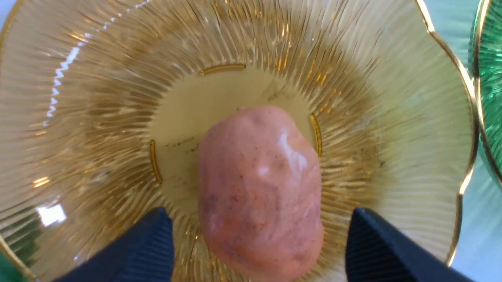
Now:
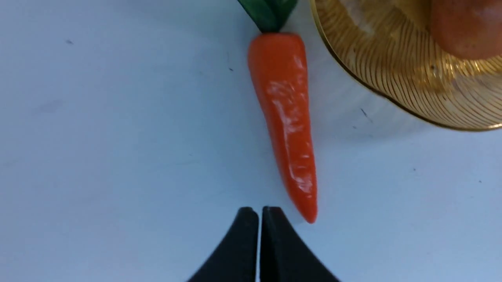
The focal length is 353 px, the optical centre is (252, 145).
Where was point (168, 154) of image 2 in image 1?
out of view
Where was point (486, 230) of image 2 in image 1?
out of view
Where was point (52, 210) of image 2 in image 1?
out of view
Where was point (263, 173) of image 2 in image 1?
out of view
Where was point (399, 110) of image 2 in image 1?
out of view
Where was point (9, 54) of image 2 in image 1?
out of view
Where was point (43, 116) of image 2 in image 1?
out of view
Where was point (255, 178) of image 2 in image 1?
out of view
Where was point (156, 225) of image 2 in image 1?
out of view
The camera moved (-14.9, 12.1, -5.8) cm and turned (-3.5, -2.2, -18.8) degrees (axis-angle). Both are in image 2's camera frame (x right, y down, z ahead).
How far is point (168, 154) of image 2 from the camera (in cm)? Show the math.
In image 1: out of view, so can't triangulate
Depth by eye ≈ 26.4 cm
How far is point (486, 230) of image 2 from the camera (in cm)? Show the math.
In image 1: out of view, so can't triangulate
Depth by eye ≈ 28.3 cm
